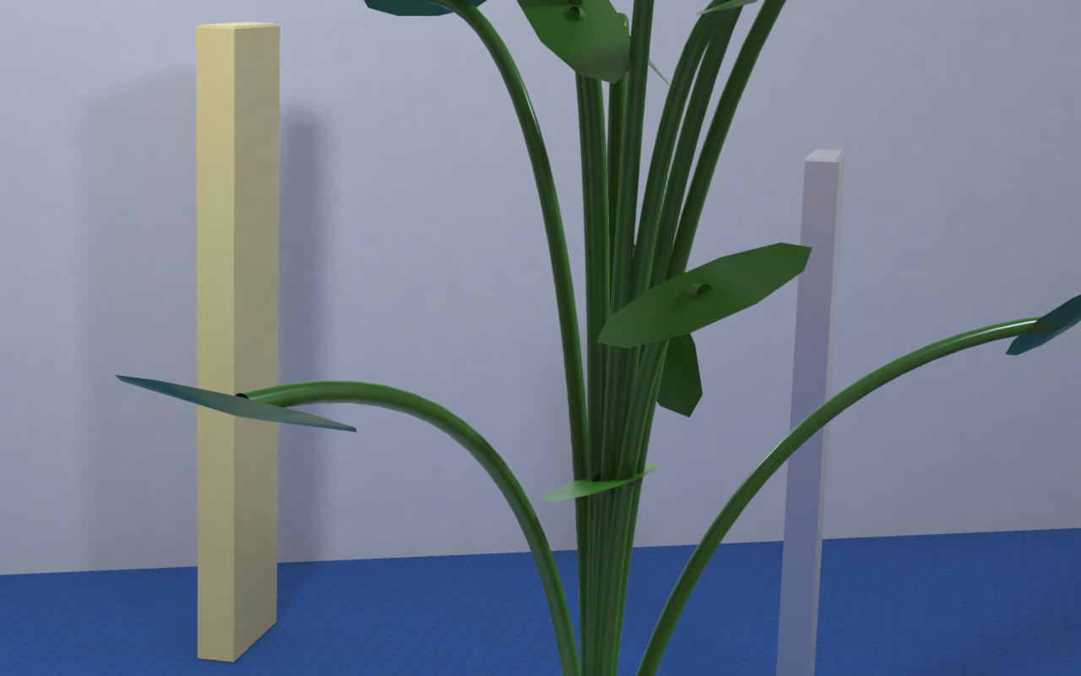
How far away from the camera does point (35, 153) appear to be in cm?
325.0

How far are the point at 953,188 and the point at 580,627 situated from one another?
333.7 cm

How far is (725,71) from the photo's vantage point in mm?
3510

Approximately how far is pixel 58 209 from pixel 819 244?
140.9cm

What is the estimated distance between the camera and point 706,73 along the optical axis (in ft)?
1.299

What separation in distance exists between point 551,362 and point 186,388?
3.235m

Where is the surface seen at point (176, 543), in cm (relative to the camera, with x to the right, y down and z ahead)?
(-64.1, 36.2, 343.3)

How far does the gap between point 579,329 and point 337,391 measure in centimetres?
320.5

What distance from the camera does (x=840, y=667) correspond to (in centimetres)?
304.8

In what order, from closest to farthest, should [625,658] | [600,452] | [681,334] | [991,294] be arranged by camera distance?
1. [681,334]
2. [600,452]
3. [625,658]
4. [991,294]

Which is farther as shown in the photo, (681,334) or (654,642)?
(654,642)

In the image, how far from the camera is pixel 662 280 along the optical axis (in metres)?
0.408

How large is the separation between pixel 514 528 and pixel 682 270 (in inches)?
125.69

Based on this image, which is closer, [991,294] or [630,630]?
[630,630]

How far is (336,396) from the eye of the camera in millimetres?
334

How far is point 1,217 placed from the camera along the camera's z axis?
10.684ft

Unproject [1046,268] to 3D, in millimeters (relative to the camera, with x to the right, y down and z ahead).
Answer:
(970, -133, 3739)

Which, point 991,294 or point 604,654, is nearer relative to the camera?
point 604,654

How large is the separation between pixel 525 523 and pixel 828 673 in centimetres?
270.4

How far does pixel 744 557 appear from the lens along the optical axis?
3603mm

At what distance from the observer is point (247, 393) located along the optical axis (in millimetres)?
316

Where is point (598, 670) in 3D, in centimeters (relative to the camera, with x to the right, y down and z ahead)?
(1.3, 7.3, 42.6)

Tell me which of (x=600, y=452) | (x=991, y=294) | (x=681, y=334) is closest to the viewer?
(x=681, y=334)
